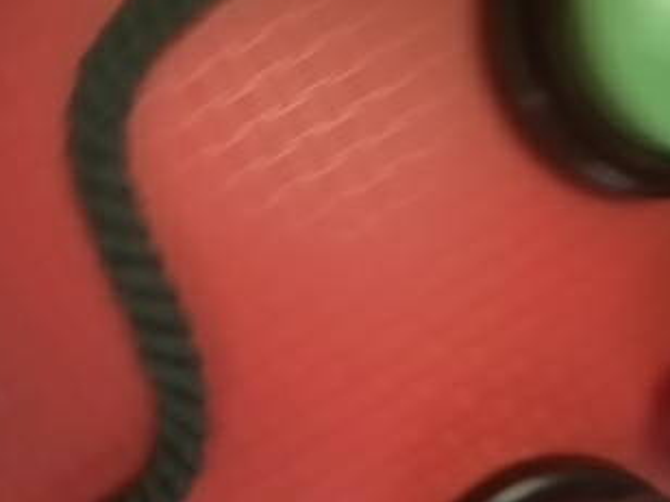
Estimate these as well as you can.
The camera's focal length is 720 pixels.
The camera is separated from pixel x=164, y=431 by one hundred seventy millimetres.
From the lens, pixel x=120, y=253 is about one hundred sixty-six millimetres away.
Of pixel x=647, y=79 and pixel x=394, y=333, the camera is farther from pixel x=394, y=333.
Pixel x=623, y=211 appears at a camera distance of one hundred ninety-four millimetres.
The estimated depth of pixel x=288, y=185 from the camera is one hundred seventy-five millimetres.
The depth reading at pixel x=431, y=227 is one hundred eighty-three millimetres.
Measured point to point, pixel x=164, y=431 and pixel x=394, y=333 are sixty-two millimetres apart.
